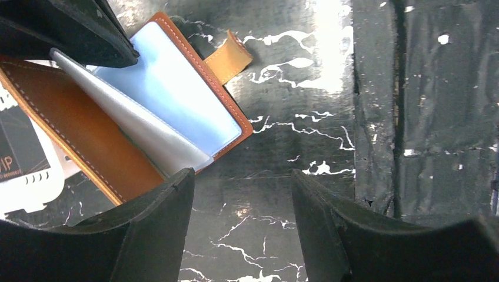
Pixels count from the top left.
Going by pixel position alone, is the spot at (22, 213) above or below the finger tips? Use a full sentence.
In the 2D image, the spot at (22, 213) is below the finger tips.

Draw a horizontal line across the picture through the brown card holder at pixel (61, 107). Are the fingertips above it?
No.

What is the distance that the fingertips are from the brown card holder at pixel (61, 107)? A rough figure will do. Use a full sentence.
The straight-line distance between the gripper tips and the brown card holder at pixel (61, 107) is 0.10 metres.

